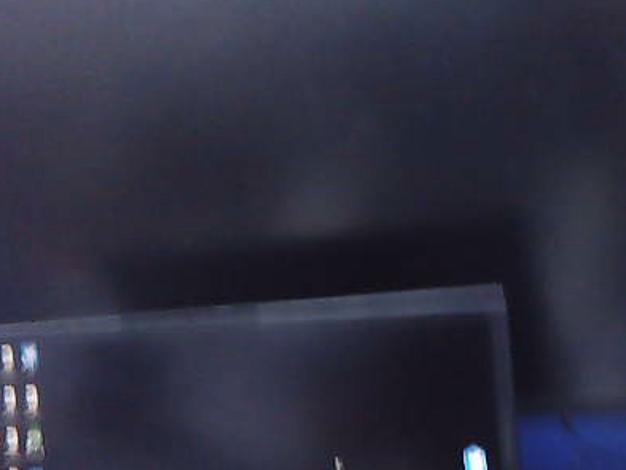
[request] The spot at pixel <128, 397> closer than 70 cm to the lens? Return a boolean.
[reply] true
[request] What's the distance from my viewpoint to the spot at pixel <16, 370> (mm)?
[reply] Roughly 450 mm from the viewpoint.
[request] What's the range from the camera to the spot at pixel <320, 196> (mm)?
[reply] Close to 458 mm.
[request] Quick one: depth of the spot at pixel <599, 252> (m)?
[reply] Around 0.405 m.
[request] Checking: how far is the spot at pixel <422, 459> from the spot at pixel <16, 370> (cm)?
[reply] The distance is about 25.1 cm.
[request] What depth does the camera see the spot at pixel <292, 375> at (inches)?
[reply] Around 14.9 in.
